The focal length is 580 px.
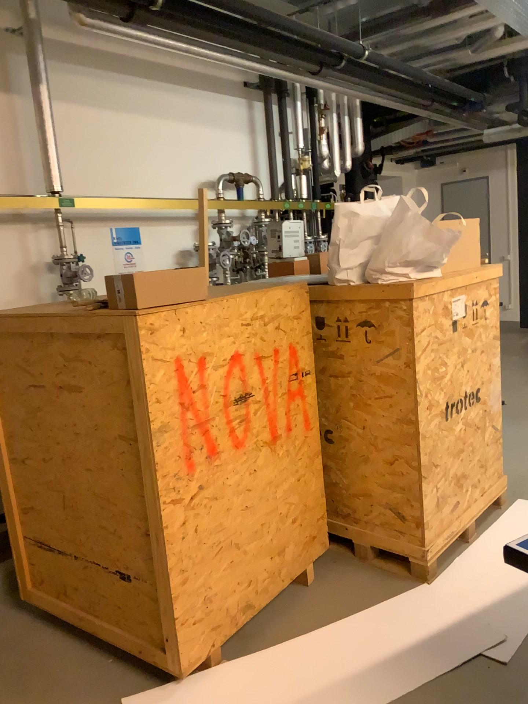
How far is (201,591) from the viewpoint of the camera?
215cm

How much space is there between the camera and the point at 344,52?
3.85 metres

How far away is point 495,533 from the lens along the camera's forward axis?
2994 mm

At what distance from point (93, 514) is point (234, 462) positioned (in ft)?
1.91

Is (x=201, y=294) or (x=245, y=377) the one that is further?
(x=245, y=377)

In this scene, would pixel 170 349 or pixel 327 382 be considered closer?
pixel 170 349

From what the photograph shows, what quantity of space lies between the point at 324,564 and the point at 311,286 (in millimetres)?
1373

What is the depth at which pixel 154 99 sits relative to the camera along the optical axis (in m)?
4.10

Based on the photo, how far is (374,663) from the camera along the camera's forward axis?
2180 mm

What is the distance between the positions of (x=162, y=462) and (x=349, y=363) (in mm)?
1140

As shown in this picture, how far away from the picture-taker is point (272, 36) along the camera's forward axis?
347cm

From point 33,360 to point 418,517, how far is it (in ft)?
5.97

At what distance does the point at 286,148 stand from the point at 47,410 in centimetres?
334

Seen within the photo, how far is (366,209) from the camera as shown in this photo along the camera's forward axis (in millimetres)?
2605

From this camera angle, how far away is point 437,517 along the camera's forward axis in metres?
2.79

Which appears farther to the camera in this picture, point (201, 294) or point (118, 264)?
point (118, 264)

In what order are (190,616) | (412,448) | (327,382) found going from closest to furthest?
(190,616) < (412,448) < (327,382)

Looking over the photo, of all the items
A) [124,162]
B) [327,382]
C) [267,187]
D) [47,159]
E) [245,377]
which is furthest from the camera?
[267,187]

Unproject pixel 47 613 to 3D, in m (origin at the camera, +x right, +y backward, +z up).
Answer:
(-0.99, -2.68, -1.23)

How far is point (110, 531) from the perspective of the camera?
224 cm

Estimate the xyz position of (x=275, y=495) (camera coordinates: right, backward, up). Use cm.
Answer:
(5, -253, -65)

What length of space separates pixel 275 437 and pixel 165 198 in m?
2.27

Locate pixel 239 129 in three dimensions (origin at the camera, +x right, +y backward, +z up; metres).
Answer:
(-0.19, -4.84, 1.78)
